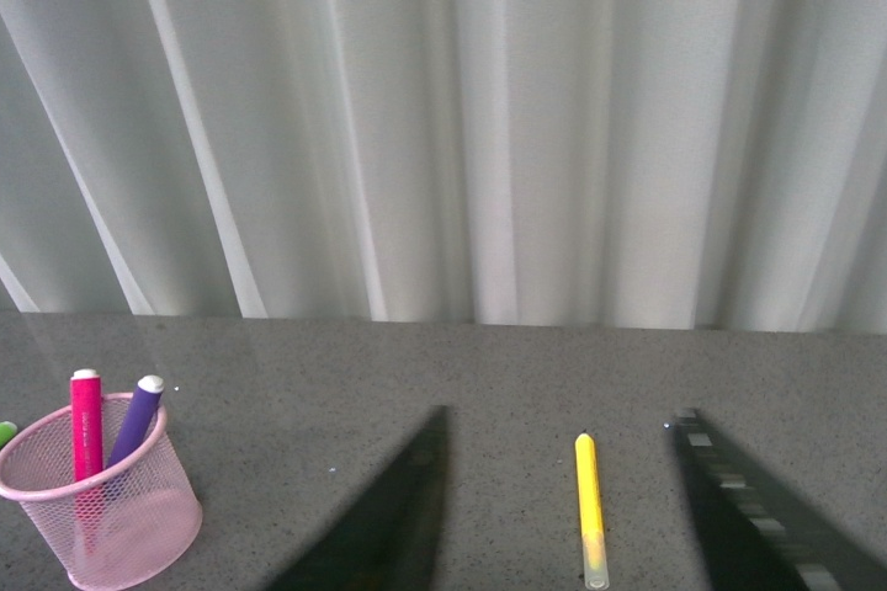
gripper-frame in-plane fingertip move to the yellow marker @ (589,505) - 0.044m right, then 0.249m down.
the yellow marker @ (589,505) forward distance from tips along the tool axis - 0.189m.
